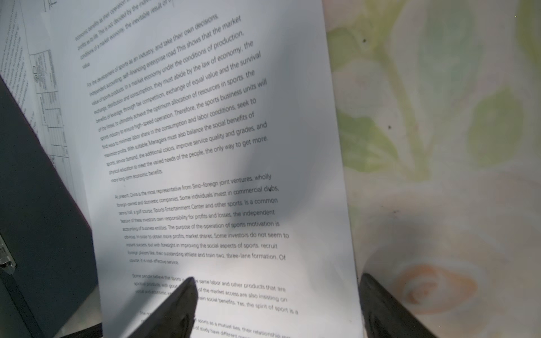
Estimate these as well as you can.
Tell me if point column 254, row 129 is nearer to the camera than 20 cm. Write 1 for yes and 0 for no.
1
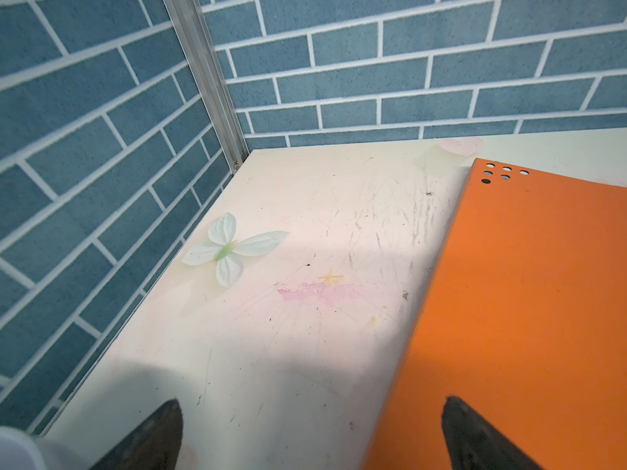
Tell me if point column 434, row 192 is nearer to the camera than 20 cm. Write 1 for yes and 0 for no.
0
